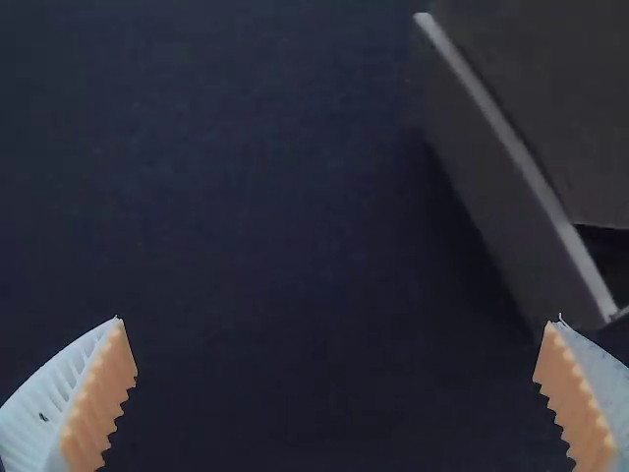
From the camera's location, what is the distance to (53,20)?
0.33 meters

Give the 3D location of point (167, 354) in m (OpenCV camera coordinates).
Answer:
(-0.085, 0.054, 0.252)

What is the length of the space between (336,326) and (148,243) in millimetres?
108

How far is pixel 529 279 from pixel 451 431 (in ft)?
0.26

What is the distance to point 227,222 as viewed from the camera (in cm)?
26.8

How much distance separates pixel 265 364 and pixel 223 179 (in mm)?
97

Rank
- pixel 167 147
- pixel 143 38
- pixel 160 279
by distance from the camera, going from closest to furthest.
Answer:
pixel 160 279 → pixel 167 147 → pixel 143 38

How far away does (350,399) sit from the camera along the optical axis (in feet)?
0.78

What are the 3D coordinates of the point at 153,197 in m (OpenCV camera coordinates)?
(-0.100, -0.026, 0.277)

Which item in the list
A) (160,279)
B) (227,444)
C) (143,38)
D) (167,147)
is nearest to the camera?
(227,444)

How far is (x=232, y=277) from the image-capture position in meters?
0.26

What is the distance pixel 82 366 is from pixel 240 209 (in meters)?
0.17

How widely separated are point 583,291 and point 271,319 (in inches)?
5.77

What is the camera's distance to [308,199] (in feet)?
0.88

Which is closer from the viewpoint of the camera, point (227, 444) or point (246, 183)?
point (227, 444)

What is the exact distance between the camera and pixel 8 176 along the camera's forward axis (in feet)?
0.97

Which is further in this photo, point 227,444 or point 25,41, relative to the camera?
point 25,41

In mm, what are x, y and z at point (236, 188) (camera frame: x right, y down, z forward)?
(-52, -29, 273)

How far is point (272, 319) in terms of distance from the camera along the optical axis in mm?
252

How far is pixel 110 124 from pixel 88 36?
0.293 feet

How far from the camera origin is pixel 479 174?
211 millimetres

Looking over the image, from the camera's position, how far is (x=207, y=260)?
0.864 feet
